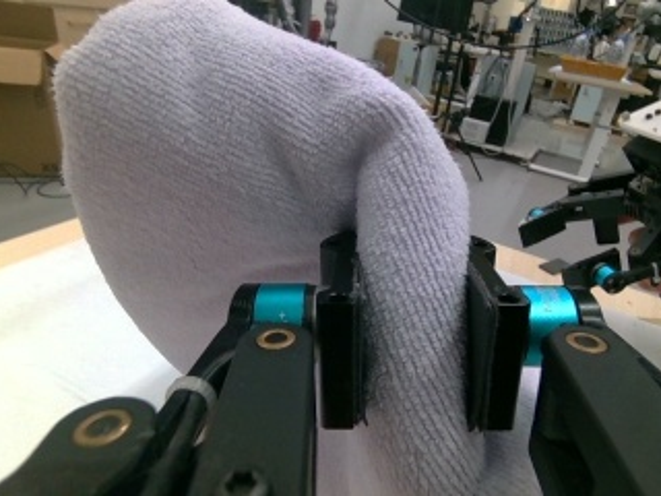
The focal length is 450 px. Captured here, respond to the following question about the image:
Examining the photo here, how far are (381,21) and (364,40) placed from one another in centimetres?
23.7

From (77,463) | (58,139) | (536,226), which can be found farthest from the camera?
(58,139)

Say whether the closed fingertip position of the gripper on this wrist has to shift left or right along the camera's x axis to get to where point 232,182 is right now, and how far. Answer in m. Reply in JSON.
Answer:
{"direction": "left", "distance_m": 0.037}

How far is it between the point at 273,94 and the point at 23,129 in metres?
2.283

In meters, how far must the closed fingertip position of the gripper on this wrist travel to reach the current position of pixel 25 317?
0.302

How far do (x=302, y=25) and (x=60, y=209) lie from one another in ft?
7.458

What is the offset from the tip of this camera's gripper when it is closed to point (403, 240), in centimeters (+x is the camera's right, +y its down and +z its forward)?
(-0.4, -0.9, -3.2)

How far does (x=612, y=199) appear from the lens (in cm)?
33.4

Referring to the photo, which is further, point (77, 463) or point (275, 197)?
point (275, 197)

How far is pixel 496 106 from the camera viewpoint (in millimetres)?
3238

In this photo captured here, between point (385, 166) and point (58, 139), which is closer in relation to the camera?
point (385, 166)

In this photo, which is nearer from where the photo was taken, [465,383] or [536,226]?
[465,383]

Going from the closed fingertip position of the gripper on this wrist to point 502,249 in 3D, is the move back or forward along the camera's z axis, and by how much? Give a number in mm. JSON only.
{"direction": "forward", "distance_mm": 418}

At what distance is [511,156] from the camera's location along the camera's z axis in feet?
10.648

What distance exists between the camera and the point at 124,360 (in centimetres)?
28.8

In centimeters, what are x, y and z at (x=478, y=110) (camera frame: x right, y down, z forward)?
(111.6, -103.6, 330.6)

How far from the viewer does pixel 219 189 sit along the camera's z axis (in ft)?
0.304

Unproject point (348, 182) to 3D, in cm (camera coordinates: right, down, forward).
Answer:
(0.4, -1.3, 8.9)

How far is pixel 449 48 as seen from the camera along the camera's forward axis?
321.3cm

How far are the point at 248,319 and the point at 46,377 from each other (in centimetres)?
25.1

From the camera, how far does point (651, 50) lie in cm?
505.9

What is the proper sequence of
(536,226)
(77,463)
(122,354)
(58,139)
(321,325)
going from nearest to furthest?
1. (77,463)
2. (321,325)
3. (122,354)
4. (536,226)
5. (58,139)

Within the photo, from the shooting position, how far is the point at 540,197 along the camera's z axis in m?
2.640

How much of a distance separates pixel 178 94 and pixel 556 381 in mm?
83

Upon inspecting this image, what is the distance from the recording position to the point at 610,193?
340 millimetres

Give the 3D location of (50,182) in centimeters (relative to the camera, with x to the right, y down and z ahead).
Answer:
(-119.7, -28.0, 199.7)

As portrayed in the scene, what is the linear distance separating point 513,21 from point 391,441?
13.654 ft
